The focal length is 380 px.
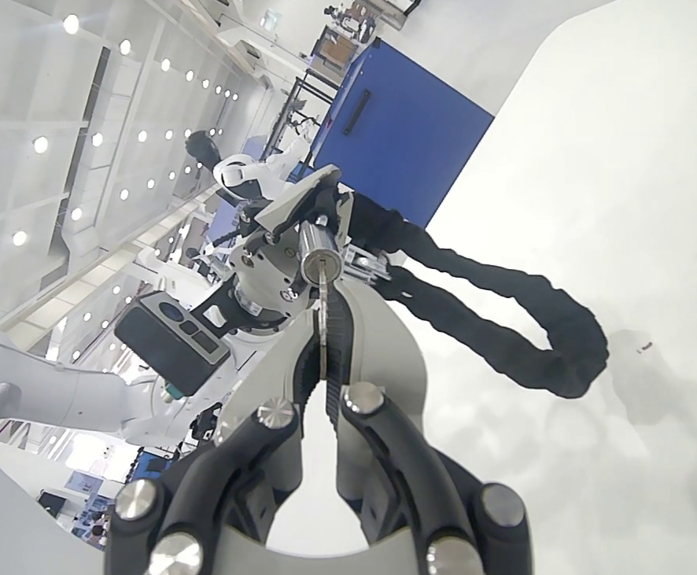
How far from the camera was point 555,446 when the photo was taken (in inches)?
12.39

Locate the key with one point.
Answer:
(322,324)

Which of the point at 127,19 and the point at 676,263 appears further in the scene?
the point at 127,19

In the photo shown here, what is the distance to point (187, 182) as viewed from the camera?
262.30 inches

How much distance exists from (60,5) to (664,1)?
17.819ft

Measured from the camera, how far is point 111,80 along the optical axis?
4.826 metres

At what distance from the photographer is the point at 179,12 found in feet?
18.525

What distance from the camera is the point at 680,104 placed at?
372mm

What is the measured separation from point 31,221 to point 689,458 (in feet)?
19.904

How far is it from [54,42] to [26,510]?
5402mm

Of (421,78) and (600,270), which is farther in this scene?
(421,78)

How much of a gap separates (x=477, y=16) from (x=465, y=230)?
3.229m

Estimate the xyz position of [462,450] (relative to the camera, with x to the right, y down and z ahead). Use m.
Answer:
(0.119, 0.166, 0.388)

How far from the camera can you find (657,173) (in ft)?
1.191

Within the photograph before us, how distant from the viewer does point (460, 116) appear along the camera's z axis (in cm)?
120.3

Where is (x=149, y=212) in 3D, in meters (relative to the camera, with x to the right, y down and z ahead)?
(-3.532, -1.361, 6.479)

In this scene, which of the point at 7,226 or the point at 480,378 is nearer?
the point at 480,378

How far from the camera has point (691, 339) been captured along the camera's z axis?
274 millimetres
